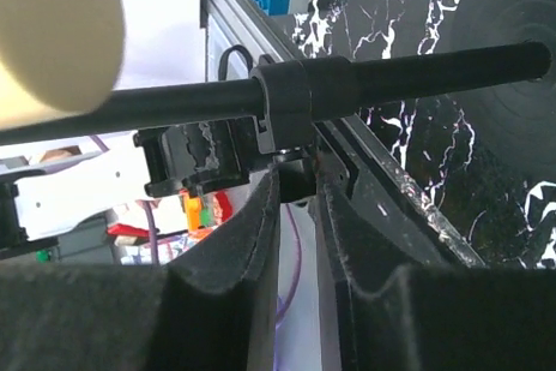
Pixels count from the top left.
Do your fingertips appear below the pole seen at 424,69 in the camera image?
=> Yes
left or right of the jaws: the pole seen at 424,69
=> Right
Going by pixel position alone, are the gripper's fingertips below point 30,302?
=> No
